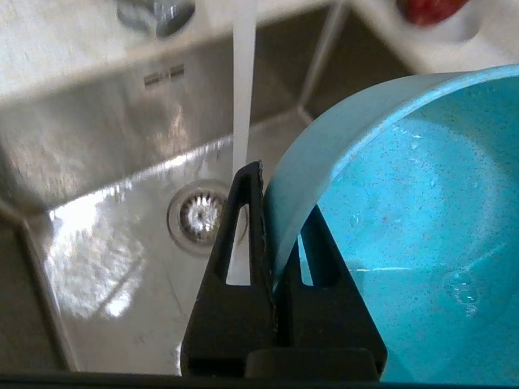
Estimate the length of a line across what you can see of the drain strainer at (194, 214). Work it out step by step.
Physical span ≈ 11.1 cm
Endpoints: (184, 249), (204, 180)
Span in pixels = sqrt((204 - 184)^2 + (249 - 180)^2) = 72 px
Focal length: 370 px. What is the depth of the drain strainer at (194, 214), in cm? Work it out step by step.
Distance = focal length * physical span / span in pixels = 370 * 11.1 / 72 = 57.0 cm
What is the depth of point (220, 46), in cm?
42.3
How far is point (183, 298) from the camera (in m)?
0.486
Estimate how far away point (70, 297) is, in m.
0.472
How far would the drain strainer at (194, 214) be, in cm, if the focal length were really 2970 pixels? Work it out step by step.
Distance = focal length * physical span / span in pixels = 2970 * 11.1 / 72 = 457.9 cm
